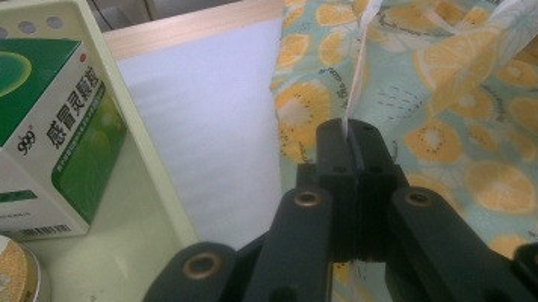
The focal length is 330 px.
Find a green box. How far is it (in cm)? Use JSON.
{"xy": [58, 123], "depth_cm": 16.8}
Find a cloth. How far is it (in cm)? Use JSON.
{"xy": [491, 92], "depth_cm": 27.6}
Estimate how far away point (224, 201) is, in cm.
21.2
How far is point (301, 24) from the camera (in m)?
0.30
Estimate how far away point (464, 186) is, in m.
0.22
